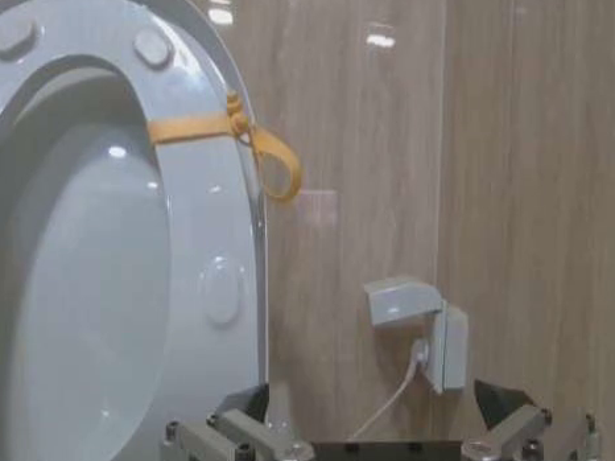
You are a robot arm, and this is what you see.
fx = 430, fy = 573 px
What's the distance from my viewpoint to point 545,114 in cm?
Approximately 51.8 centimetres.
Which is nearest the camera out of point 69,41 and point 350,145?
Point 69,41.
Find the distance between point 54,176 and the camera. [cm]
Approximately 48.3 centimetres.
